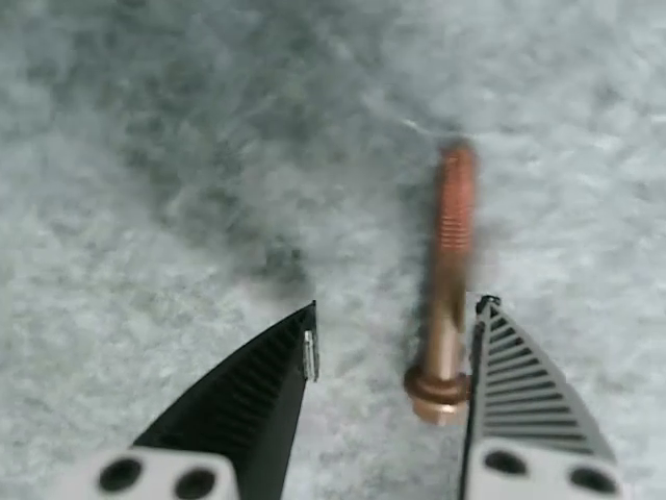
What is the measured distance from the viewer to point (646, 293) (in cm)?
13.6

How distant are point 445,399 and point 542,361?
4.1cm

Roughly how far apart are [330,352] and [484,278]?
0.048m

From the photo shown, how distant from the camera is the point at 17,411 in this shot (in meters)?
0.135

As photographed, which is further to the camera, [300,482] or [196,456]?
[300,482]

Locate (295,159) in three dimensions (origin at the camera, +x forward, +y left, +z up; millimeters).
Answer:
(116, 10, 22)

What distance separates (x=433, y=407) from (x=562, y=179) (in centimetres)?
6.9

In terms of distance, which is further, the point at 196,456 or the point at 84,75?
the point at 84,75

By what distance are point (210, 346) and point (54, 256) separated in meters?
0.046

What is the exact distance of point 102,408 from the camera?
0.136m

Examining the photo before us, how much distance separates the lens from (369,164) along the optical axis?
0.118m

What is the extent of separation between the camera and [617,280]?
0.439 ft

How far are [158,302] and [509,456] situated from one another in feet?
0.308

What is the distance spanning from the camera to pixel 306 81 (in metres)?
0.110

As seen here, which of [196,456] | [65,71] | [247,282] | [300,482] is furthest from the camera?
[300,482]

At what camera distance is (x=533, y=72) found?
11.4 cm

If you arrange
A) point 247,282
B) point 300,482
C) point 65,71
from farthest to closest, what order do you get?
point 300,482
point 247,282
point 65,71

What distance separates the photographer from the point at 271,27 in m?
0.106

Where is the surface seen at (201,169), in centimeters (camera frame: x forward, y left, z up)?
(11.5, 3.3, 1.9)

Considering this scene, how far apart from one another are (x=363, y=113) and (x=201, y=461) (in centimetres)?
8.2

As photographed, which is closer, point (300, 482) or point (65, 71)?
point (65, 71)

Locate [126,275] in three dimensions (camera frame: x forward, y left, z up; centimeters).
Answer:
(12.3, 5.4, -0.7)

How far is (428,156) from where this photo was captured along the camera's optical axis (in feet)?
0.388
